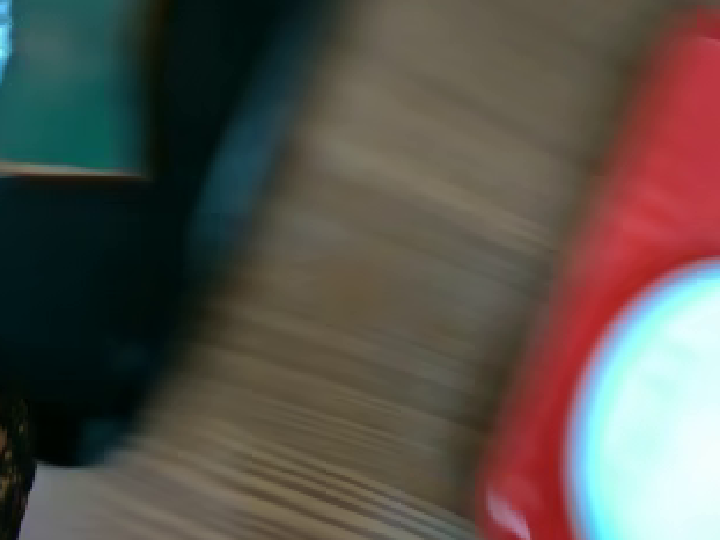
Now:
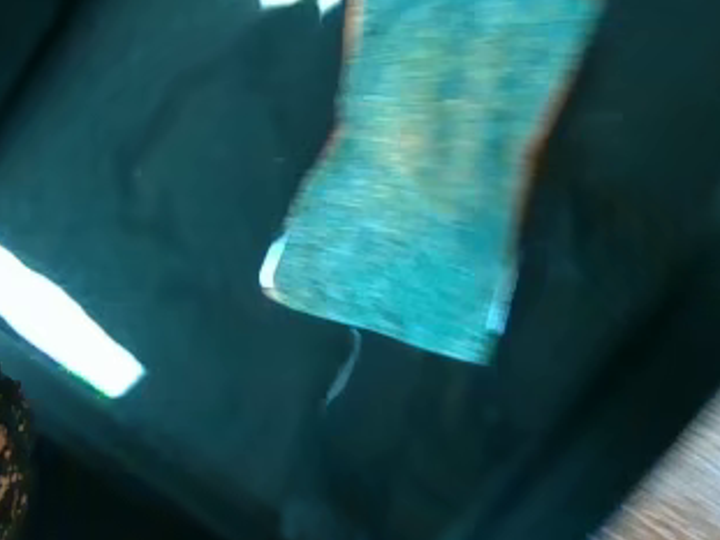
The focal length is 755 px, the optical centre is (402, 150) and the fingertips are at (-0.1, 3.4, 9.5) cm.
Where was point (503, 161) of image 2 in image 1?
[129, 47]
